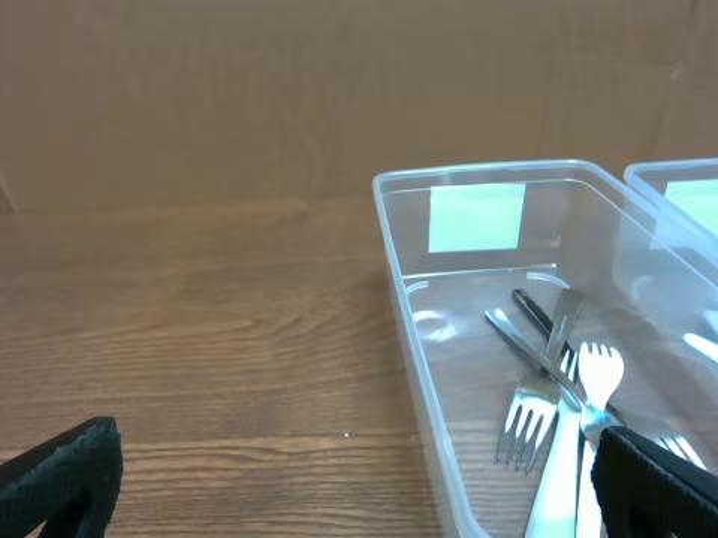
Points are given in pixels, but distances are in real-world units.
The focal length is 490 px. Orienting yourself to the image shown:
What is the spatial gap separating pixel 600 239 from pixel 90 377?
1.347 ft

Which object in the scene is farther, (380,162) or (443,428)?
(380,162)

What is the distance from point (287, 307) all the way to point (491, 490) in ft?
0.73

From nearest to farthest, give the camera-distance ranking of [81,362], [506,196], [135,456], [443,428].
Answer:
1. [443,428]
2. [135,456]
3. [81,362]
4. [506,196]

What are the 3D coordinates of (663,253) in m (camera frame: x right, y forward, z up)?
(0.204, 0.322, 0.011)

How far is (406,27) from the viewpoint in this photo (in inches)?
20.31

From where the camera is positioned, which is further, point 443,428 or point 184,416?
point 184,416

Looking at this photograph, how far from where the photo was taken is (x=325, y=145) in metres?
0.58

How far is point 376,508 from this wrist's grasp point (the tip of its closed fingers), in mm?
188

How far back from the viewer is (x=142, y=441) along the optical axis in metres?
0.30

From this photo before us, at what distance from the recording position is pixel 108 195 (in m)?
0.61

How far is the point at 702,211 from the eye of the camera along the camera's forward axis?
410 millimetres

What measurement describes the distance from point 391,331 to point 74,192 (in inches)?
18.34

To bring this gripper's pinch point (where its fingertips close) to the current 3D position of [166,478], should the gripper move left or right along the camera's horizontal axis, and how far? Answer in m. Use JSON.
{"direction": "left", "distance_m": 0.110}

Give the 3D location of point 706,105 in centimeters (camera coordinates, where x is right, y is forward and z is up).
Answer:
(41.2, 56.9, 19.4)

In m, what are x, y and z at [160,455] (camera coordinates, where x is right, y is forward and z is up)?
(-0.120, 0.293, -0.113)

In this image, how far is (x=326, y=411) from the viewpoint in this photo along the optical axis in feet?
1.04

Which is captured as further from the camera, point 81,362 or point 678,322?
point 81,362

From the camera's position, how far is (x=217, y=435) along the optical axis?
0.30m

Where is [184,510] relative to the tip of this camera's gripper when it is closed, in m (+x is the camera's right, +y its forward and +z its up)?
(-0.094, 0.167, -0.097)

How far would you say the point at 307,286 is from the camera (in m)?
0.45

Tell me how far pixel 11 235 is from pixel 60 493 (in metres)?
0.61

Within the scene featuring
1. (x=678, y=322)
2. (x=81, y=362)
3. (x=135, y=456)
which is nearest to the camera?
(x=135, y=456)

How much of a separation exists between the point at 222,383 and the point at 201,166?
1.107 ft

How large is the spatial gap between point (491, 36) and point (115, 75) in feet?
1.36

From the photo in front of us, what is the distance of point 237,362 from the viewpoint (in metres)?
0.36

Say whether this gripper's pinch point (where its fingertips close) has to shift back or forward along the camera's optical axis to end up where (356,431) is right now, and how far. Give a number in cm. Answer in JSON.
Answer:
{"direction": "forward", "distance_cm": 20.8}
